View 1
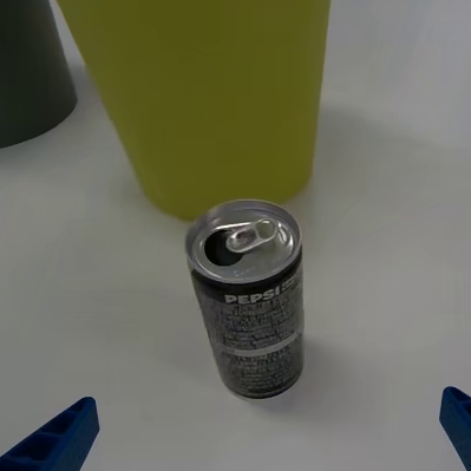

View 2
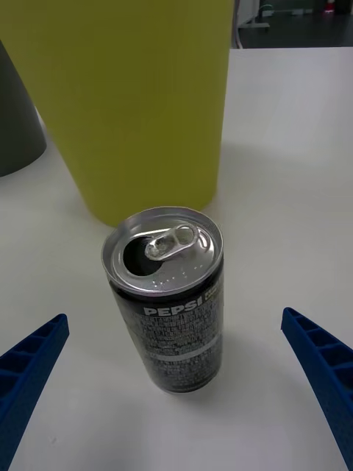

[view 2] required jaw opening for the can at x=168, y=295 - 4.9cm
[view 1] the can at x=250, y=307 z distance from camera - 20.2cm
